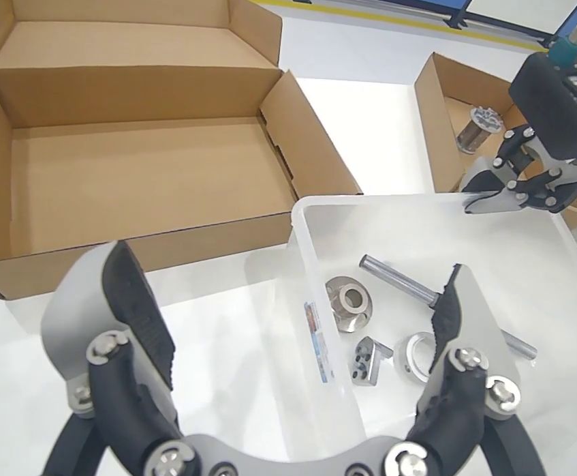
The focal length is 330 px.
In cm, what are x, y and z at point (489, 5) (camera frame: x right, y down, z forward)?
(144.2, -167.1, 234.2)

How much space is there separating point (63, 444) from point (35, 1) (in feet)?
1.851

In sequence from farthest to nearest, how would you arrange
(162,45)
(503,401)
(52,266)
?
(162,45), (52,266), (503,401)

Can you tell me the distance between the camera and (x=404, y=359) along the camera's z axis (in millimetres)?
326

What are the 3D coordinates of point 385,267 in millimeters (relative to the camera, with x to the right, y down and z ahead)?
(106, 33, 362)

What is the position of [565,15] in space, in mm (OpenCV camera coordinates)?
(2239, -1804, 2578)

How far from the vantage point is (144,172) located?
1.174 feet

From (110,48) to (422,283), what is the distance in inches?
17.99

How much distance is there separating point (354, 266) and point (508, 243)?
18.6cm

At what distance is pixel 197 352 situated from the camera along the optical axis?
0.892 ft

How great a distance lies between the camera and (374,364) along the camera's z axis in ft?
0.994

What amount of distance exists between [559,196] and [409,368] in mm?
198

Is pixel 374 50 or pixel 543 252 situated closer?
pixel 543 252

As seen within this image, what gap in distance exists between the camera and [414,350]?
33.2 centimetres

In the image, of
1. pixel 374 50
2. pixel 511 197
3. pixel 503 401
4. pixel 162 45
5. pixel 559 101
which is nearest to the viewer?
pixel 503 401

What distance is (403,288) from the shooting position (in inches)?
14.40

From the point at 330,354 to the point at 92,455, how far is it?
0.153 meters

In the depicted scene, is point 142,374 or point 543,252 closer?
point 142,374

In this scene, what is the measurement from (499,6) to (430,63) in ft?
8.607

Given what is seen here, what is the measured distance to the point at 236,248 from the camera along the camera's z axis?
0.324 metres

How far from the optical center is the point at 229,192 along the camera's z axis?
37.5cm

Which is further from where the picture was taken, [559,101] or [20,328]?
[20,328]

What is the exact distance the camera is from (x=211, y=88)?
404 mm
